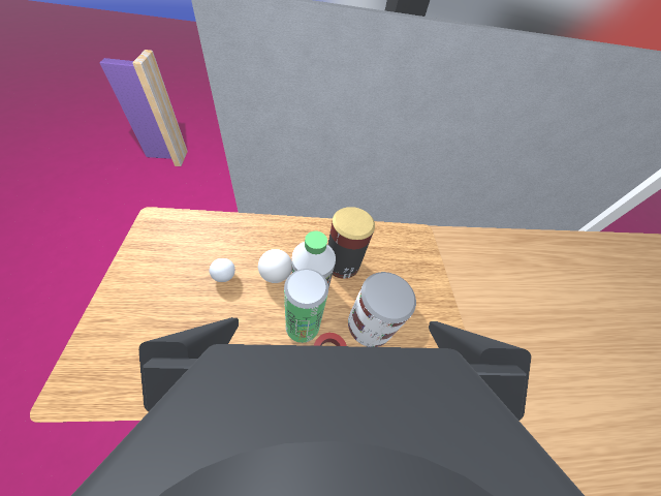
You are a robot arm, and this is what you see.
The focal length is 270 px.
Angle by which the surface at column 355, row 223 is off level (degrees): 0°
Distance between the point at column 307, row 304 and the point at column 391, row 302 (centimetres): 11 centimetres
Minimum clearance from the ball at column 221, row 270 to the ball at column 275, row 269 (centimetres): 4 centimetres
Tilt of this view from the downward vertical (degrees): 37°
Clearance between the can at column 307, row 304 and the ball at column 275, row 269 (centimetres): 5 centimetres
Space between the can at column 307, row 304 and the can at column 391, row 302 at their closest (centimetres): 5 centimetres
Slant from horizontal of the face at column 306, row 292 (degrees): 0°
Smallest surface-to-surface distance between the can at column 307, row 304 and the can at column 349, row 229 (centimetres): 8 centimetres
